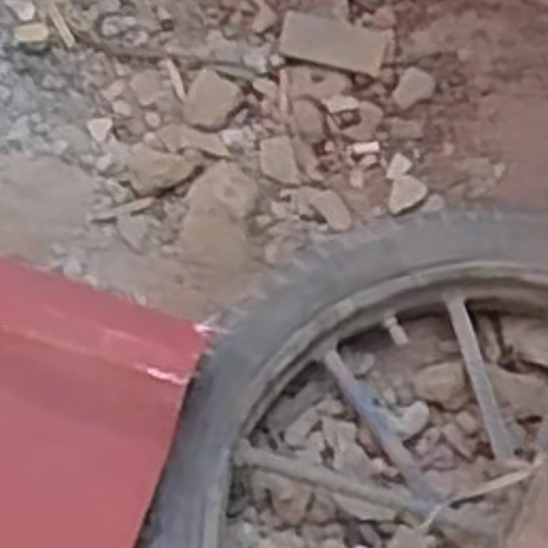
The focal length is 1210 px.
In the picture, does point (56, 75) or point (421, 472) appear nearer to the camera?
point (421, 472)

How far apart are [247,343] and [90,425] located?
0.528 ft

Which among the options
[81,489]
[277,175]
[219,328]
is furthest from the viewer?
[277,175]

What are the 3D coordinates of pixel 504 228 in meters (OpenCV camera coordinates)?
(0.178, -0.035, 0.958)

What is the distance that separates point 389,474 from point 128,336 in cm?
25.9

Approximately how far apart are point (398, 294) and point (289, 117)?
0.217m

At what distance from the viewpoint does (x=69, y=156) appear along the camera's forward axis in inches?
41.38

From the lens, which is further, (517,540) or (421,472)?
(421,472)

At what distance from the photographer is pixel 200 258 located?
1005mm

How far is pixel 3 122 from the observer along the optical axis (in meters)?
1.067

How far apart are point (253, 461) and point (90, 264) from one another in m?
0.232

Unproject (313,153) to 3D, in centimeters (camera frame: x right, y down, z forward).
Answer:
(3.4, -10.4, 105.5)

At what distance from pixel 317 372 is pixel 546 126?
0.335 metres

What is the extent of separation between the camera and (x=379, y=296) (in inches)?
36.63

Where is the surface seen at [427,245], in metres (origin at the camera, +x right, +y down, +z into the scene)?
(0.117, -0.022, 0.940)

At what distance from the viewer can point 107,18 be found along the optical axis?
1121 millimetres

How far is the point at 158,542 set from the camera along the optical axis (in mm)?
805

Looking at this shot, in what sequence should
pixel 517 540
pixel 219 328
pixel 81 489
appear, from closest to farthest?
1. pixel 517 540
2. pixel 81 489
3. pixel 219 328

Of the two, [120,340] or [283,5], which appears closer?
[120,340]

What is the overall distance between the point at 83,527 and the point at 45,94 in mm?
472

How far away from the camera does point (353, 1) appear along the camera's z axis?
1121 millimetres

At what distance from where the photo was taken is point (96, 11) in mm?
1123

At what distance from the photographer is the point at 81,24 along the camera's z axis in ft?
3.671
